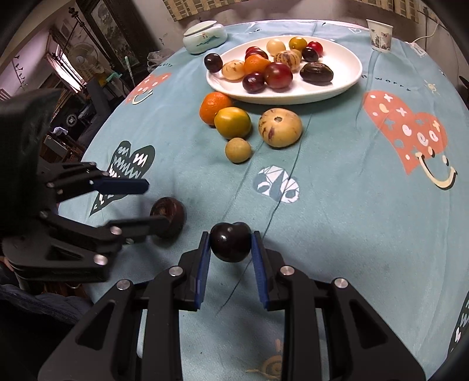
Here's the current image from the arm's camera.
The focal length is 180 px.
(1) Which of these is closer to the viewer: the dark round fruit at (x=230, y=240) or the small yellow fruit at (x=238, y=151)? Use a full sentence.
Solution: The nearer to the camera, of the dark round fruit at (x=230, y=240) and the small yellow fruit at (x=238, y=151), is the dark round fruit.
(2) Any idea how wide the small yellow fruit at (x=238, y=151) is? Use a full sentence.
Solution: The true width of the small yellow fruit at (x=238, y=151) is 0.026 meters.
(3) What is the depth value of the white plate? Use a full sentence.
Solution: The white plate is at a depth of 0.192 meters.
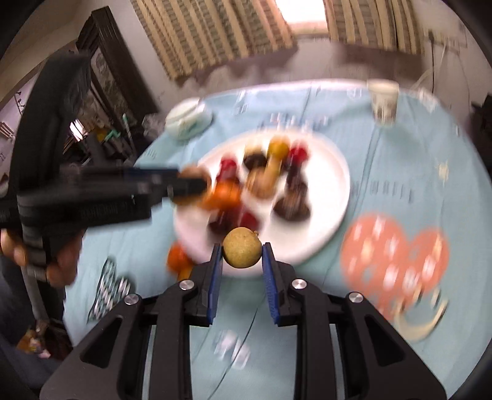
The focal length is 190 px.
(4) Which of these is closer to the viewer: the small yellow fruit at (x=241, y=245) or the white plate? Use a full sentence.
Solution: The nearer to the camera, of the small yellow fruit at (x=241, y=245) and the white plate, is the small yellow fruit.
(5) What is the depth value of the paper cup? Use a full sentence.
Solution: The paper cup is at a depth of 0.230 meters.
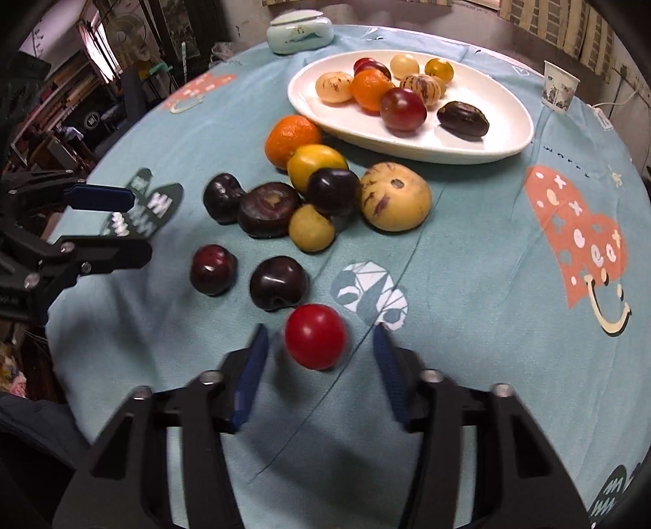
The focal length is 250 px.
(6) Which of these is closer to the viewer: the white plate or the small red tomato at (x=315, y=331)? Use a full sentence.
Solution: The nearer to the camera, of the white plate and the small red tomato at (x=315, y=331), is the small red tomato.
